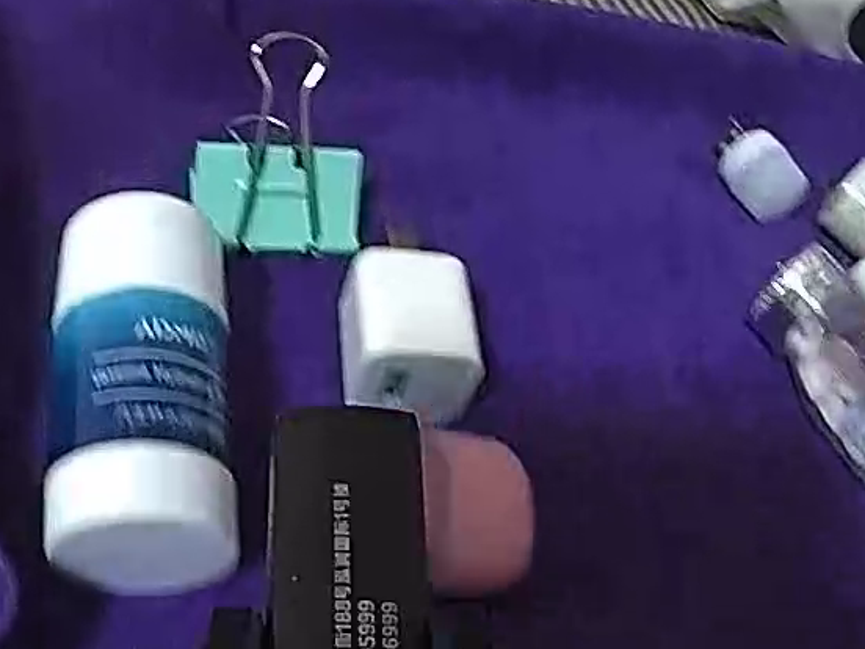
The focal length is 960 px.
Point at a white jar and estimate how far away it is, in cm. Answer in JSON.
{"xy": [135, 488], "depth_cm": 16.0}
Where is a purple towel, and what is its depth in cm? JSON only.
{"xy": [718, 593], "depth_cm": 21.1}
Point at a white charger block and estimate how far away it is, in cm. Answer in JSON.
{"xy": [405, 311], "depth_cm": 20.3}
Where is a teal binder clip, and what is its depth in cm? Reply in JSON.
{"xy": [275, 198], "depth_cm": 23.4}
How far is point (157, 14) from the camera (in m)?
0.24
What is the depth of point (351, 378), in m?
0.21
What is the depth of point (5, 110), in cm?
22.9
